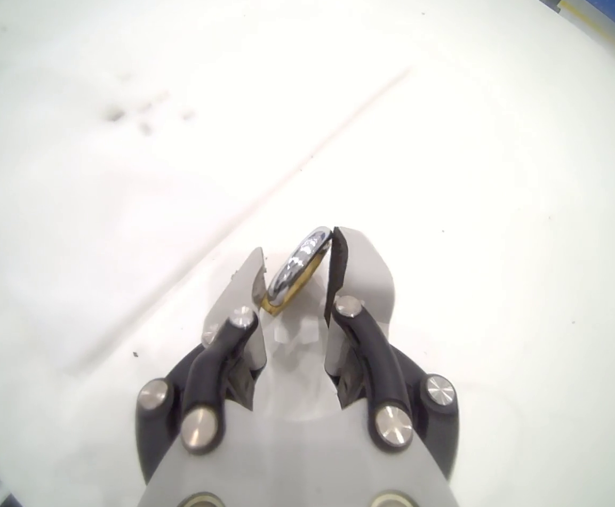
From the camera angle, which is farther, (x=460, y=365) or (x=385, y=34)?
(x=385, y=34)

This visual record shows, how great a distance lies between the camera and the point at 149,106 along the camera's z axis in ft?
0.557

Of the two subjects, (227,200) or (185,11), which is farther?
(185,11)

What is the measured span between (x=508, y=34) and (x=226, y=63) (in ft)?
0.850

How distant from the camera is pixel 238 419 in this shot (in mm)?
62

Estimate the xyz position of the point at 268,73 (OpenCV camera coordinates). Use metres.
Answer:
(-0.029, -0.133, 0.185)

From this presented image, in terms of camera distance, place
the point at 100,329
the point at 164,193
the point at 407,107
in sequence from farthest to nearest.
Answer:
1. the point at 407,107
2. the point at 164,193
3. the point at 100,329

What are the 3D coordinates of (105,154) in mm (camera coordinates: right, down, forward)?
(-129, -63, 158)

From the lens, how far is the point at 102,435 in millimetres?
125

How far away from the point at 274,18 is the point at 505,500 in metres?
0.371

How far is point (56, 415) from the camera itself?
12.5cm

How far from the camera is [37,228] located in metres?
0.144

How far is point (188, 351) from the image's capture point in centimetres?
13.8

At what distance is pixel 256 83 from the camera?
0.182m

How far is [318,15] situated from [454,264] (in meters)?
0.228

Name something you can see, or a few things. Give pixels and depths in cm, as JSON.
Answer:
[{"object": "padlock", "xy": [292, 274], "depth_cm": 10.6}]

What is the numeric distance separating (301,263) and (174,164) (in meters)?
0.116

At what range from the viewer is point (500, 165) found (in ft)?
0.598
